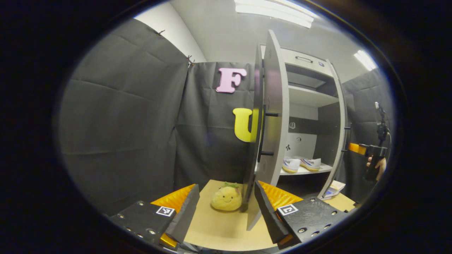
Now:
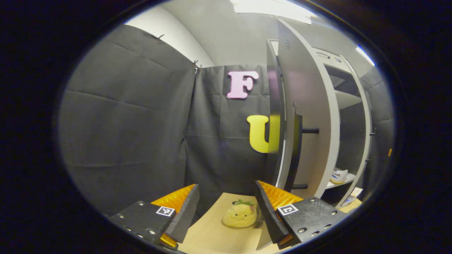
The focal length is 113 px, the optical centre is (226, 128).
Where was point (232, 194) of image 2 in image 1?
[218, 181]
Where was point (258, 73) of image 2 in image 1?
[246, 70]
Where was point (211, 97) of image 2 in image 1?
[202, 90]
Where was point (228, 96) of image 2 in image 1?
[217, 89]
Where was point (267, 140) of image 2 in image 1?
[249, 130]
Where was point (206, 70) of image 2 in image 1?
[198, 65]
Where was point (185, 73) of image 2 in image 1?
[179, 67]
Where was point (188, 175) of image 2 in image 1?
[178, 161]
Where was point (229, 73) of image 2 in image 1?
[220, 69]
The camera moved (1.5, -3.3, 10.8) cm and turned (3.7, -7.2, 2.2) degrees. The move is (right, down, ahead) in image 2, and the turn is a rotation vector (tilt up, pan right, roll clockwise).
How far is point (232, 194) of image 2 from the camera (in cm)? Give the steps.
Same point in image 1: (218, 181)
Lens distortion: too large to triangulate
Estimated depth: about 92.6 cm
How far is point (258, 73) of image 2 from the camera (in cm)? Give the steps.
Same point in image 1: (246, 70)
Lens distortion: too large to triangulate
Estimated depth: about 100.3 cm
